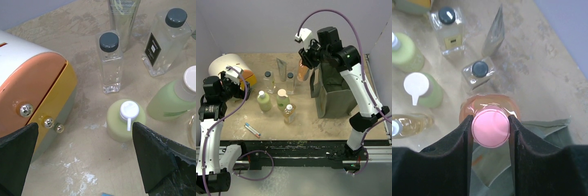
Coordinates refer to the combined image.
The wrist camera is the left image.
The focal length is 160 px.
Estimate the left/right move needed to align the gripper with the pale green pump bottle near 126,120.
0.062 m right, more or less.
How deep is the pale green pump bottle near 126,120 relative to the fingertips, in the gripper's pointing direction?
0.065 m more.
